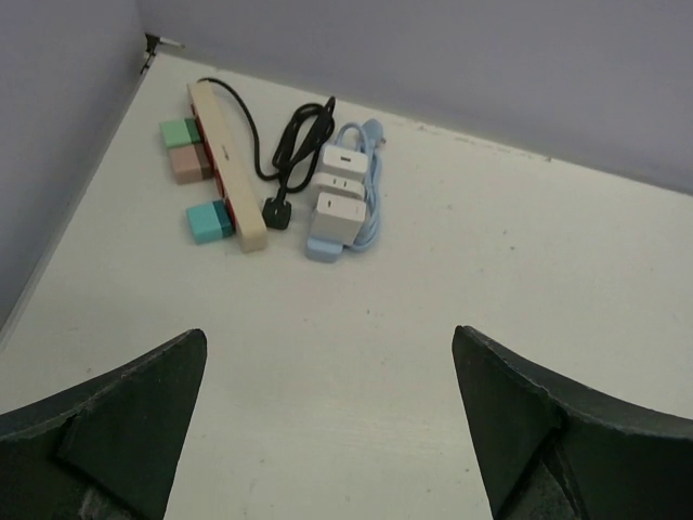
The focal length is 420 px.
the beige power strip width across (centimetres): 3.2
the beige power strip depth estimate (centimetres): 50.3
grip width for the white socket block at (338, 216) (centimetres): 5.4
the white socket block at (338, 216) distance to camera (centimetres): 46.7
